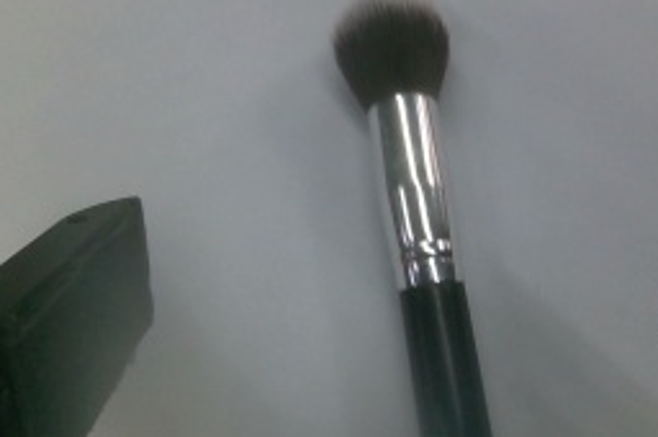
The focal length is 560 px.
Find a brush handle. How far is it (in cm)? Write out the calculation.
Position in the image: (453, 420)
Endpoints: (414, 394), (481, 385)
Span in pixels = √((481 - 414)² + (394 - 385)²) = 68 px
Real span ≈ 1.6 cm
Distance from the camera = focal length × real span / span in pixels = 560 × 1.6 / 68 = 13.2 cm
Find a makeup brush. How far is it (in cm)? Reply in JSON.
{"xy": [391, 34], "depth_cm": 14.8}
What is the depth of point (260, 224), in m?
0.160
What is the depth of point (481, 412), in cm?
12.6
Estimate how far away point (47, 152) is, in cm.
17.6
